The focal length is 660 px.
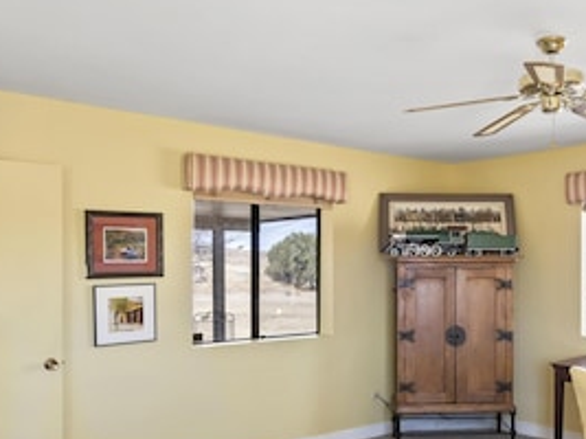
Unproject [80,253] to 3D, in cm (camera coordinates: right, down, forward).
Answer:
(-122, 22, 425)

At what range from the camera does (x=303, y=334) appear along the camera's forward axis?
5131 mm

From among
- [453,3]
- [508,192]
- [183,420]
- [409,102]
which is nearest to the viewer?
[453,3]

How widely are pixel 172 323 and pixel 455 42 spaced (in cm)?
269

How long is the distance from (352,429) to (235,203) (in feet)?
6.64

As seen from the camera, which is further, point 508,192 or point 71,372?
point 508,192

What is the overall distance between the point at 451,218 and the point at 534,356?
52.8 inches

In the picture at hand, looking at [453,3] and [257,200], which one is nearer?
[453,3]

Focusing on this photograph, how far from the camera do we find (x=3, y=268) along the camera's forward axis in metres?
3.92

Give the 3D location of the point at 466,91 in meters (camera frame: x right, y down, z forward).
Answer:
(0.95, -0.70, 3.51)

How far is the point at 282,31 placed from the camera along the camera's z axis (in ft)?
9.36

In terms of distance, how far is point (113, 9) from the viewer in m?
2.76

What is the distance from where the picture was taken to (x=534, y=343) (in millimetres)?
5102

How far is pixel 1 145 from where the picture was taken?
4079mm

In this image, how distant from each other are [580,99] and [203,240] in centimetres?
296

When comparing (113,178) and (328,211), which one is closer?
(113,178)

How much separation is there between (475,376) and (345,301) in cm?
119

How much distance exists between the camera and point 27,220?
401 cm

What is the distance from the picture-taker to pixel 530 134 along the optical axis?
452 cm

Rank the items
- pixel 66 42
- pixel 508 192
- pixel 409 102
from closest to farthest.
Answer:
pixel 66 42 → pixel 409 102 → pixel 508 192

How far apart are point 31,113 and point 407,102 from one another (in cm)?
214

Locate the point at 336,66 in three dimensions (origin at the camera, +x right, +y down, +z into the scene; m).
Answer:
(0.23, -0.73, 3.26)

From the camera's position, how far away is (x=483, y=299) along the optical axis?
16.1 feet
